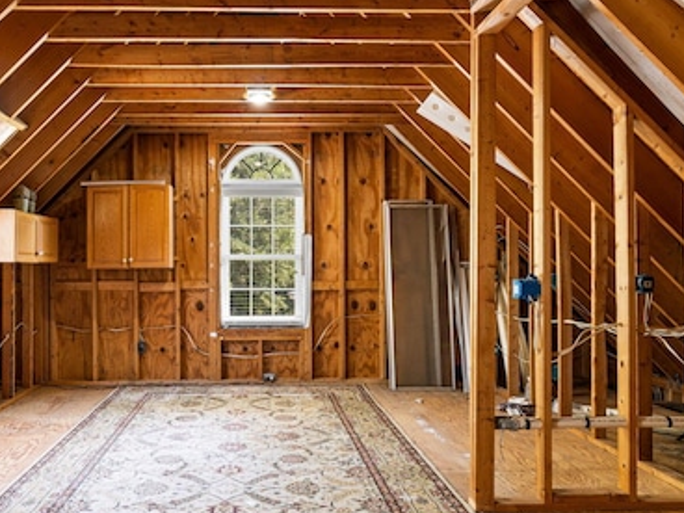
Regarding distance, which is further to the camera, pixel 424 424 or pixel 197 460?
pixel 424 424

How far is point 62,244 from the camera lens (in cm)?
602

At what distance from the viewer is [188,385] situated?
5.93 m

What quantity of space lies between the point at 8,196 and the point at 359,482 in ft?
12.6

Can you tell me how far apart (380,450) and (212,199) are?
321cm

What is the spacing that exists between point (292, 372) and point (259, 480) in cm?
301

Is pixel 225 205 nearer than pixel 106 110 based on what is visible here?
No

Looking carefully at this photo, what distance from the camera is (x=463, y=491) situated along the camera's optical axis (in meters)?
3.27

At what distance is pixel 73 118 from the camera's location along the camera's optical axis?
4.69 m

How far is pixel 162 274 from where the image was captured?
6.13 meters

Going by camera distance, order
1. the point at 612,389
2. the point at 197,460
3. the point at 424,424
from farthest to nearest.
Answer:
the point at 612,389
the point at 424,424
the point at 197,460

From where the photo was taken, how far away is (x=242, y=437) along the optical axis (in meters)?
4.14

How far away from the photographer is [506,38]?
3667mm

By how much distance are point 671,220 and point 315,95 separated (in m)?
2.75

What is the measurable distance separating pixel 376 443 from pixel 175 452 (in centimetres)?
128

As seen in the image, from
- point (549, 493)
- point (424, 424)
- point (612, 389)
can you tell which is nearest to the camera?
point (549, 493)

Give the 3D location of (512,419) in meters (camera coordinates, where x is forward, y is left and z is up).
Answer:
(3.06, -0.78, -0.76)

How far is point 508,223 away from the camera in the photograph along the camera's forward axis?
5541 millimetres

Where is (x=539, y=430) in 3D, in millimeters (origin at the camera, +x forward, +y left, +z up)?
(3067, -902, -807)

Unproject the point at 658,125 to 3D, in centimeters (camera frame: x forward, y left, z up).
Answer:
(327, -150, 63)

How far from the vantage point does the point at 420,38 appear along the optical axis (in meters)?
3.87

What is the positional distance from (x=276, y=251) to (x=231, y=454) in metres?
2.93
